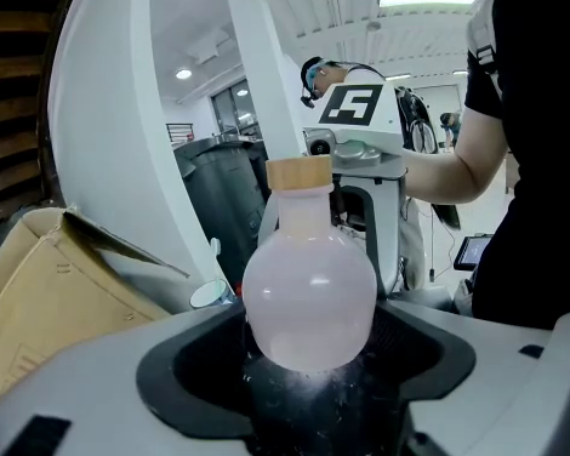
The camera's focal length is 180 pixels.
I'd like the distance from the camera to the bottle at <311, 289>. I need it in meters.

Roughly 0.064 meters

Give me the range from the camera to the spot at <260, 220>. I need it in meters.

Roughly 1.113 meters

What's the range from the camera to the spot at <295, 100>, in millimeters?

Roughly 1144 millimeters

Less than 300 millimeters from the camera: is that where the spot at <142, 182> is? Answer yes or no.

No

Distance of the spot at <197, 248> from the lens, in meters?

Roughly 0.665 meters

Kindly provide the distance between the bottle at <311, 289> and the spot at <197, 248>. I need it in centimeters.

Roughly 69.1 centimeters

